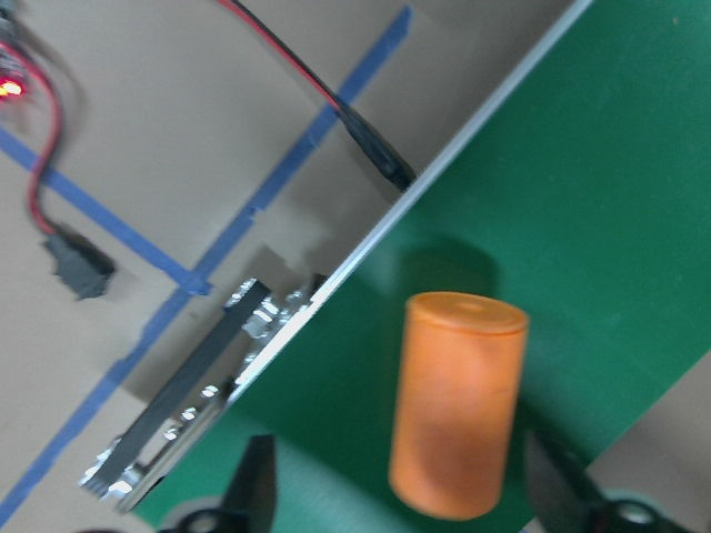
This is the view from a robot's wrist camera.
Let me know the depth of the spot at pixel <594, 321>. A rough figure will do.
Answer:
226 mm
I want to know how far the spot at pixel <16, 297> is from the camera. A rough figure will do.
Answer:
282 mm
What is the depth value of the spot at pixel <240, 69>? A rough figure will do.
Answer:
261 mm
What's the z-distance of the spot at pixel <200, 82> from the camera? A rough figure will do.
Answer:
262 mm
